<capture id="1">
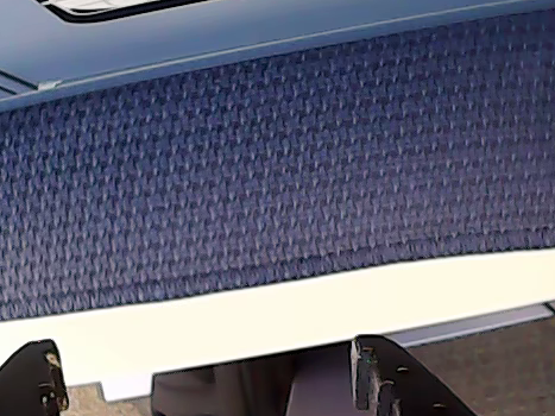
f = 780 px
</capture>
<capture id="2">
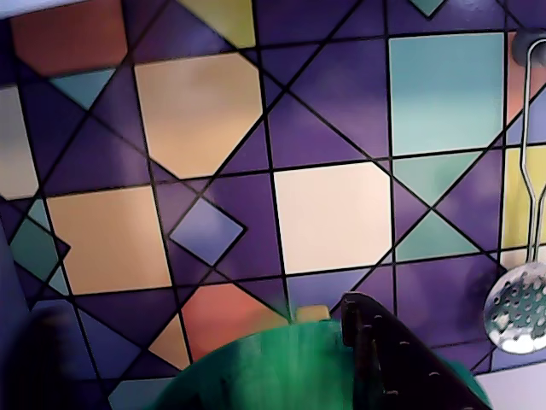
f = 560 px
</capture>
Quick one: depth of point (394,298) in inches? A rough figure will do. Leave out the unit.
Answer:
11
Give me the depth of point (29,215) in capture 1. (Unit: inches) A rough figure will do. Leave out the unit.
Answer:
10
